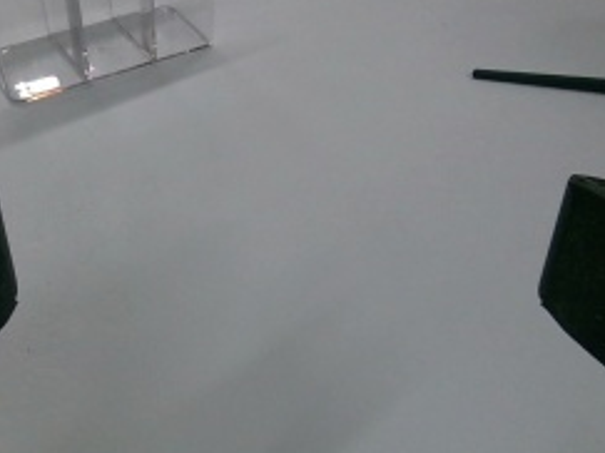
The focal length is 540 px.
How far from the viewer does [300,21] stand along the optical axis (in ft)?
1.211

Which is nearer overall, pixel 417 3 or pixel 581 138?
pixel 581 138

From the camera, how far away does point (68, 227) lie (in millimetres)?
225

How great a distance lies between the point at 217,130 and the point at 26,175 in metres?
0.097

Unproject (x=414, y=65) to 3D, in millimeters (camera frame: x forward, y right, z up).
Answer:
(351, 69, 101)

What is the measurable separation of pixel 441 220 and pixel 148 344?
0.147 meters

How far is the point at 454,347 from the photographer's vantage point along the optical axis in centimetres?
21.6

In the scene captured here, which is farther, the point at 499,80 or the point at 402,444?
the point at 499,80

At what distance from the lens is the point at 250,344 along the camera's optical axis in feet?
0.661

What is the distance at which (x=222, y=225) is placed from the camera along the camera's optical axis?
0.784ft

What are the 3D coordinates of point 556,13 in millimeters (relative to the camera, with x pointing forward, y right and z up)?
(425, 187, 158)

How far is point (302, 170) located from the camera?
27.1 cm

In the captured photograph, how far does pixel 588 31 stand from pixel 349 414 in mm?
357

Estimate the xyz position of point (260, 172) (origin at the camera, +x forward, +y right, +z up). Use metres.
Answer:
(0.265, -0.021, 0.026)

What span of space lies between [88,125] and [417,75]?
19.7 centimetres

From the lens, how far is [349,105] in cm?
31.2

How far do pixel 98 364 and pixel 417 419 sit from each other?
4.51 inches

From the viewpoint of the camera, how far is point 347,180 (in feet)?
0.888

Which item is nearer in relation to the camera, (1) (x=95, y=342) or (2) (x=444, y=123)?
(1) (x=95, y=342)

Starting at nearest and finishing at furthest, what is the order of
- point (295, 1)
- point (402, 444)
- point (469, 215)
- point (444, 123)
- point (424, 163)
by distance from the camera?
point (402, 444)
point (469, 215)
point (424, 163)
point (444, 123)
point (295, 1)

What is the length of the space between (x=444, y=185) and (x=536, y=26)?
7.95 inches

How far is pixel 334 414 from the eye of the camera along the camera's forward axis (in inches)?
7.43

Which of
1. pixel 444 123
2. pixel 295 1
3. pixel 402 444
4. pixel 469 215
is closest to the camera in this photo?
pixel 402 444
